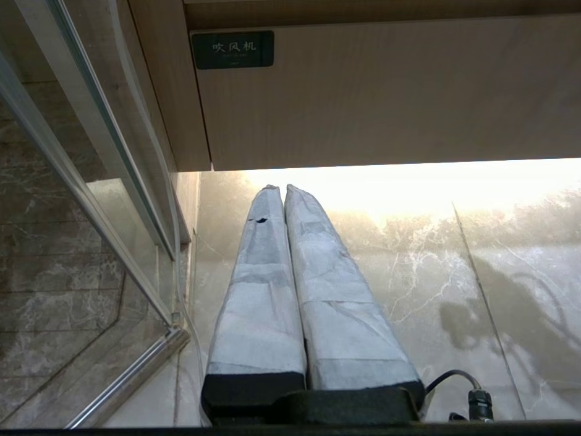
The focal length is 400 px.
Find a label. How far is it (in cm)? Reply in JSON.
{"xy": [225, 50], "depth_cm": 45.9}
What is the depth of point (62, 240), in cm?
74.5
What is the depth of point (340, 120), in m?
0.56
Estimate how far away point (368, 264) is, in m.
0.71
